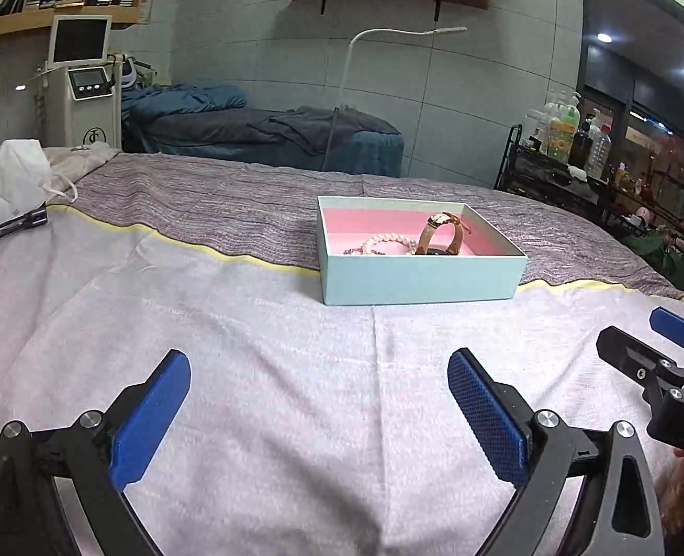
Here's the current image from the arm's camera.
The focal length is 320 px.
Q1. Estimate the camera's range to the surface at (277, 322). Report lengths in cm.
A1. 23.8 cm.

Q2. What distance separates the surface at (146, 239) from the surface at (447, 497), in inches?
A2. 13.9 in.

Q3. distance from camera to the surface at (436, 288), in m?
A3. 0.280 m.

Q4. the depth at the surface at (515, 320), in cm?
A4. 26.9 cm.

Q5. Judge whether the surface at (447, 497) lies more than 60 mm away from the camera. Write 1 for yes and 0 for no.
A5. 1

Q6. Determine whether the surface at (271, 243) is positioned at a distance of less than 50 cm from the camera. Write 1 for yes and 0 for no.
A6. 1

